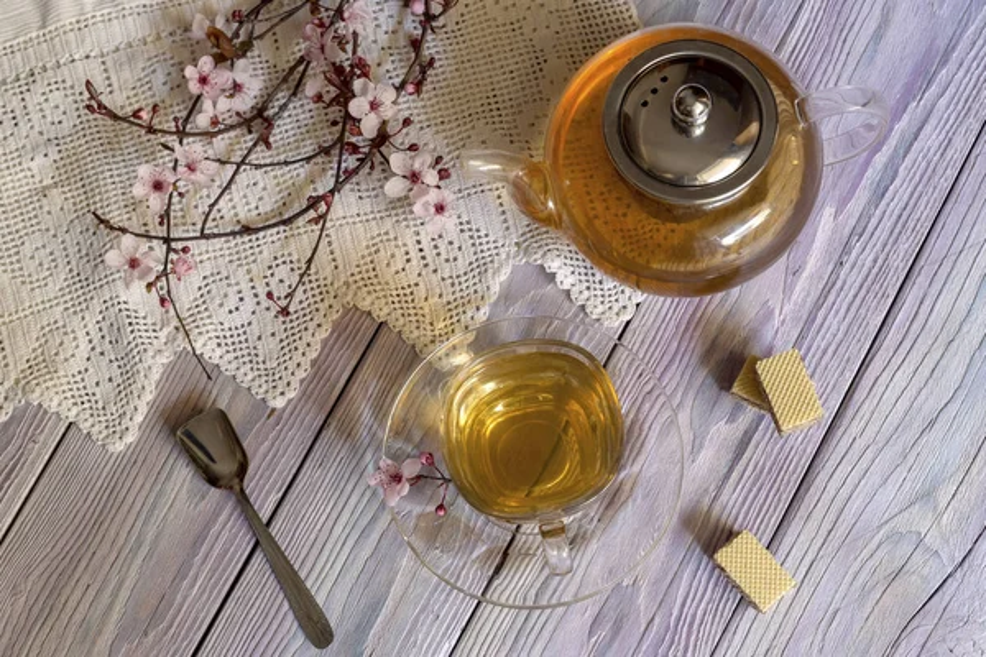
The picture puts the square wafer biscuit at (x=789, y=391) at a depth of 0.772m.
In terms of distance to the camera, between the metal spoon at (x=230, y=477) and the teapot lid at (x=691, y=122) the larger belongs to the metal spoon.
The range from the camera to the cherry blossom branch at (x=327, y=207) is 0.747m.
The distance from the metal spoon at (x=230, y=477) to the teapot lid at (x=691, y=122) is 0.301m.
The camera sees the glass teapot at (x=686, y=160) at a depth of 0.665m.
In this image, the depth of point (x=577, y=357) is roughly 0.752m.
